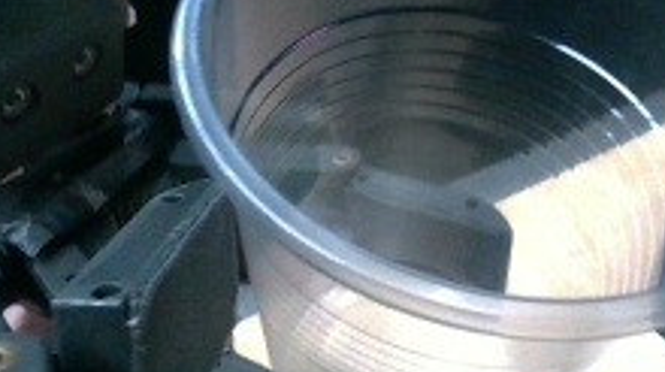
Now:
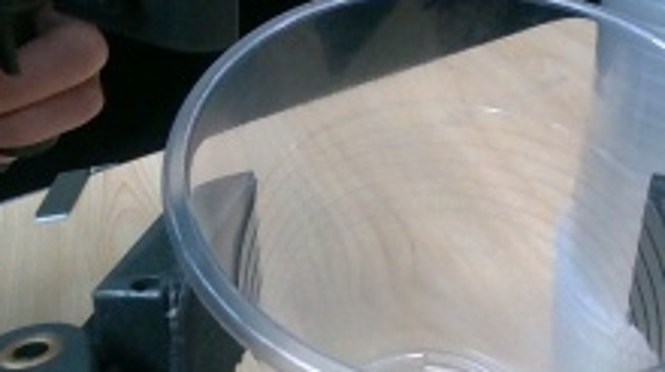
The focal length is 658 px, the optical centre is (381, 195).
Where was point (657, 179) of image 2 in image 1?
moved
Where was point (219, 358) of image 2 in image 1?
on the gripper
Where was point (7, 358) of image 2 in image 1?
on the gripper
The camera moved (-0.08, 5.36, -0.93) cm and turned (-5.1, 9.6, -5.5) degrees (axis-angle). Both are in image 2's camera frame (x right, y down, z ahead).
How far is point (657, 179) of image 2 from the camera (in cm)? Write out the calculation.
Same point in image 1: it moved, so can't triangulate
Depth ~ 9.8 cm
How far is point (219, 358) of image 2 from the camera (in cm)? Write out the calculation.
Same point in image 1: it moves with the camera, so can't triangulate
Depth ~ 8.5 cm
